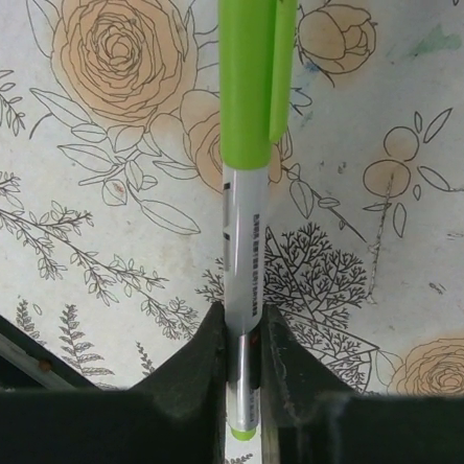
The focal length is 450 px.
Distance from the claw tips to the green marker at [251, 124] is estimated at 0.07 m.
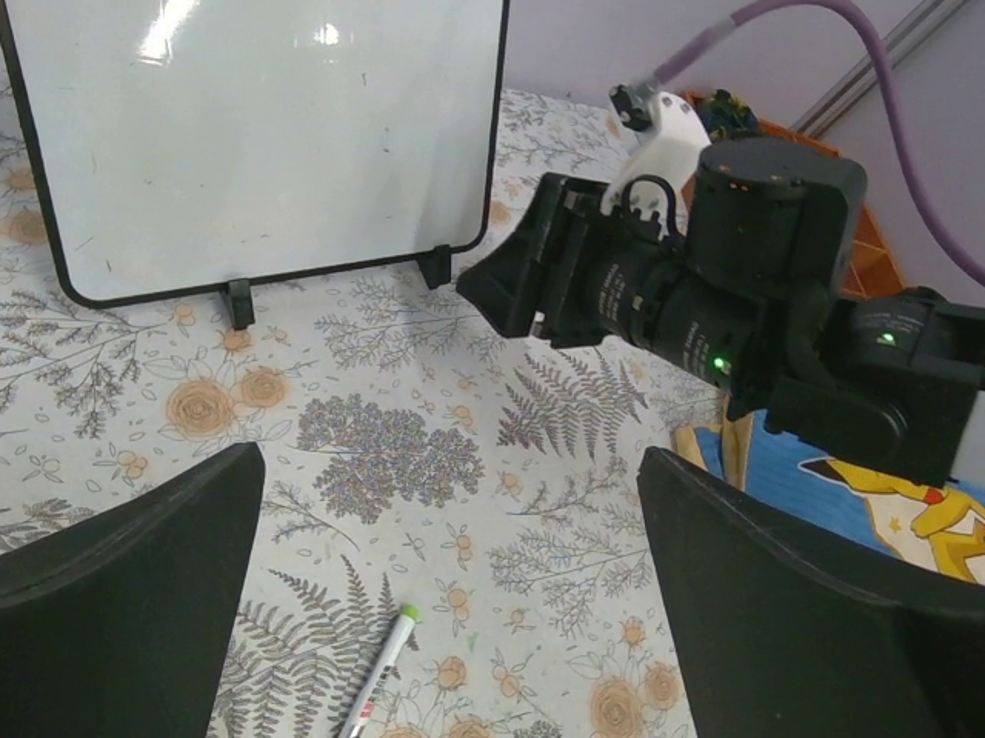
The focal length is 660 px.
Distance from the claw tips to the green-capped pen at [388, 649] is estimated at 0.27 m.
